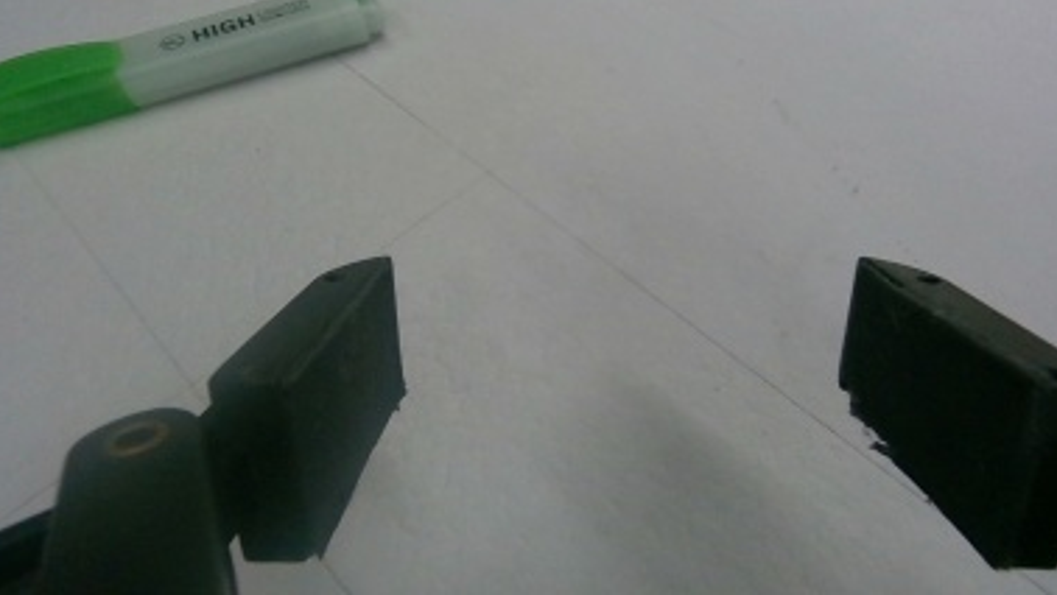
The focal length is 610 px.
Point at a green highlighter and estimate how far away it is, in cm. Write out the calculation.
Pixel: (60, 87)
Opposite edges: (167, 30), (185, 94)
Span in pixels = √((185 − 167)² + (94 − 30)²) = 66 px
Physical span ≈ 2.1 cm
Distance from the camera = focal length × physical span ÷ span in pixels = 610 × 2.1 ÷ 66 = 19.4 cm
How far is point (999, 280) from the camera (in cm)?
16.5
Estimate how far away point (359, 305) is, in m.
0.082
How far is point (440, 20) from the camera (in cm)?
22.1
